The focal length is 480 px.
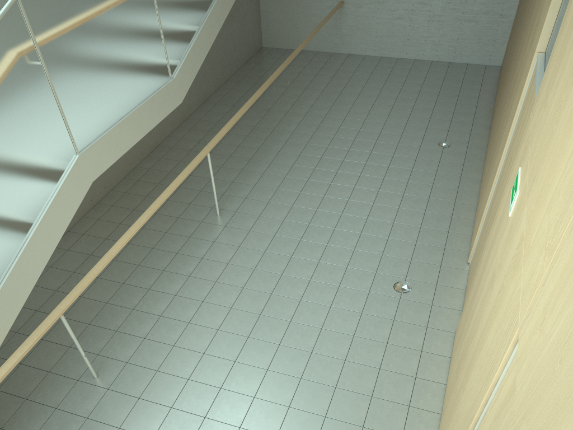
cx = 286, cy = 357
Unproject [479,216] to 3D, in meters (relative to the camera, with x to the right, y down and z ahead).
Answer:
(2.06, -1.50, 5.07)

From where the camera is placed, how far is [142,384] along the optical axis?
169 inches

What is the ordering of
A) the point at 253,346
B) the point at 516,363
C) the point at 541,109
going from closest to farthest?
1. the point at 516,363
2. the point at 541,109
3. the point at 253,346

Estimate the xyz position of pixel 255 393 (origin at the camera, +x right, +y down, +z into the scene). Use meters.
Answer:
(-0.27, 0.32, 4.18)

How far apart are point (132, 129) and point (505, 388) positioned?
384 centimetres

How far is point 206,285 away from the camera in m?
5.12

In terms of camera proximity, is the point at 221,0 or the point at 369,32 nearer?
the point at 221,0

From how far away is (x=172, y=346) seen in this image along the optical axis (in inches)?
180

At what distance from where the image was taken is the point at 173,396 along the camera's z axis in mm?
4197

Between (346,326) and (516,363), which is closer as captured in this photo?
(516,363)

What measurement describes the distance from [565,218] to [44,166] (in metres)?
3.37

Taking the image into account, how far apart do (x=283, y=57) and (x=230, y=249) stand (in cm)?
610

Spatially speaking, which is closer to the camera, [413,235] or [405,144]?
[413,235]

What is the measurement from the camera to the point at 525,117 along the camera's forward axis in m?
3.49

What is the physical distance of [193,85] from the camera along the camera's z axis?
7760mm

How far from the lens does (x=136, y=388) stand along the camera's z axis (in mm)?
4269

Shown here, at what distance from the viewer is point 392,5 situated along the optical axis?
28.1 ft

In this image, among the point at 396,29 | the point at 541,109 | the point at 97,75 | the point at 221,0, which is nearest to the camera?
the point at 541,109

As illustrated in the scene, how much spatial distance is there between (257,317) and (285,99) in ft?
17.1

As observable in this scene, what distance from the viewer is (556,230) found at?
63.4 inches

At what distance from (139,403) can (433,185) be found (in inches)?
184

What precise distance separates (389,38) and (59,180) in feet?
26.3

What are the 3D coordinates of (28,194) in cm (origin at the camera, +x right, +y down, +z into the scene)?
(-181, -114, 334)
